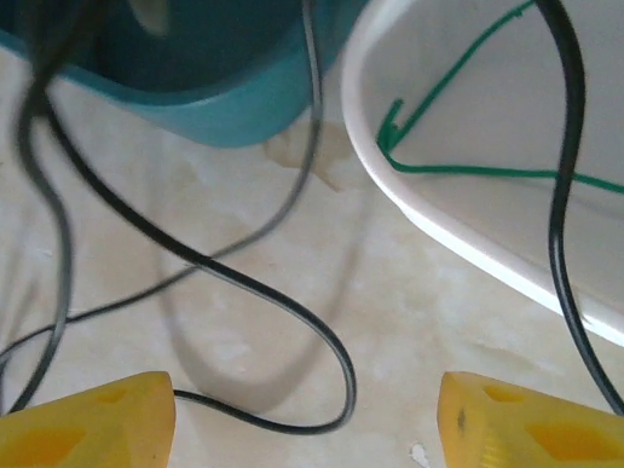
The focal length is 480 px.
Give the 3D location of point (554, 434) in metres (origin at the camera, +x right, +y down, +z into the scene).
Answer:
(0.036, 0.030, 0.072)

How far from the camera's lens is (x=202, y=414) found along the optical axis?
0.615 feet

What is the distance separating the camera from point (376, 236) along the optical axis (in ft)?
0.63

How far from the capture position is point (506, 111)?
0.629ft

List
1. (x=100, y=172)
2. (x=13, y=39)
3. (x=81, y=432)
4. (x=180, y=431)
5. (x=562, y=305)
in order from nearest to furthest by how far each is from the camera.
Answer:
1. (x=81, y=432)
2. (x=562, y=305)
3. (x=13, y=39)
4. (x=180, y=431)
5. (x=100, y=172)

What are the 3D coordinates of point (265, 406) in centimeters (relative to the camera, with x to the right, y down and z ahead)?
(-1.8, 6.6, 18.4)

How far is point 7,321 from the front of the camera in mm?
210

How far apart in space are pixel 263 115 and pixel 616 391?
0.15 metres

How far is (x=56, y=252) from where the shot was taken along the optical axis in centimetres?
21.4

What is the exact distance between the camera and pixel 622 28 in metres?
0.19

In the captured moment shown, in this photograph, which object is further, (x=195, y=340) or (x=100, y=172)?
(x=100, y=172)

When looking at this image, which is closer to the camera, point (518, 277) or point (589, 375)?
point (518, 277)

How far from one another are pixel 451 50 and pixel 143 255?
158 mm

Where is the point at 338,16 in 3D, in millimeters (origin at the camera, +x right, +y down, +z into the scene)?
(9, -73, 156)

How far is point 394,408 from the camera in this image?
0.18m

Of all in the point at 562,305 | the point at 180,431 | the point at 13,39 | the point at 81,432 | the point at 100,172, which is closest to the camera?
the point at 81,432

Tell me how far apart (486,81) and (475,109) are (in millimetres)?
13

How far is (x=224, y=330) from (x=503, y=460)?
0.14 meters

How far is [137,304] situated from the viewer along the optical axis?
20.2 centimetres

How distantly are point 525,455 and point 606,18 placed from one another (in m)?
0.20

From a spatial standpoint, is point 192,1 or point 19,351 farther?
point 192,1

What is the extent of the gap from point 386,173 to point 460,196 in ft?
0.23

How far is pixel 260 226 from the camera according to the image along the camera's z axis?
0.659ft
